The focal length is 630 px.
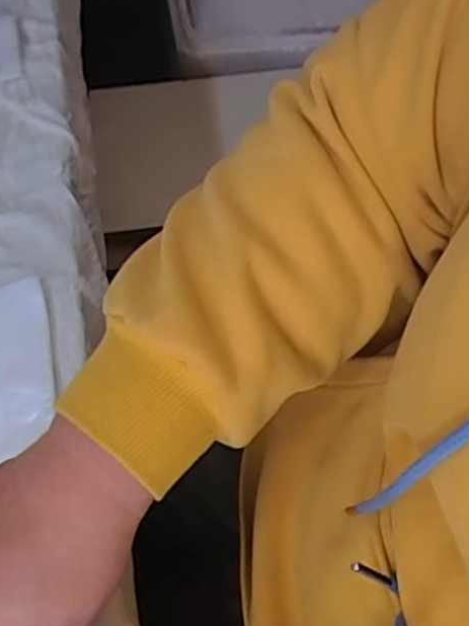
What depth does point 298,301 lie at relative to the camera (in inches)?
11.46

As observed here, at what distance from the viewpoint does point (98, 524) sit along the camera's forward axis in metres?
0.264

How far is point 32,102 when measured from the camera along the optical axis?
0.488 metres

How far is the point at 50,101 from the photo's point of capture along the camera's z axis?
0.489 m

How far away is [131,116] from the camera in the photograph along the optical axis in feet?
2.795

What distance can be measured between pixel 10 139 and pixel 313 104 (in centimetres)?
26.0

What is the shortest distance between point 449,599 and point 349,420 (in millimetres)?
144

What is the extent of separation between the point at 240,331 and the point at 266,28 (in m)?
0.662

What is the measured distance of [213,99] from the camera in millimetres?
864

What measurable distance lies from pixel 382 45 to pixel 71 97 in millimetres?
302

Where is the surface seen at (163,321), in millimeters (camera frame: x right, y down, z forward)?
(-30, 6, 270)

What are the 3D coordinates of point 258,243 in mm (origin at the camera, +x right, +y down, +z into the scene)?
(11, -27, 287)

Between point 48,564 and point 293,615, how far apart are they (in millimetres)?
135

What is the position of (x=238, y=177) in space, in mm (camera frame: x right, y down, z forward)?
(2, -59, 307)

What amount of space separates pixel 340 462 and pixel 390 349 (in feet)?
0.259

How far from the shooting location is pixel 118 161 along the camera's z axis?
2.892 feet

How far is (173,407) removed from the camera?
27.5 centimetres

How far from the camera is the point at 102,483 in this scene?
0.874 ft
